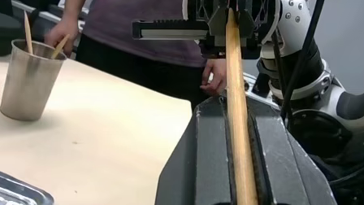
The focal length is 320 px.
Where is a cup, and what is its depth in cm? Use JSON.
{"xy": [29, 79], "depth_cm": 38.7}
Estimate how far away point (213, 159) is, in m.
0.064
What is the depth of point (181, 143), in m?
0.071
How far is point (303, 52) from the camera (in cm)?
22.9
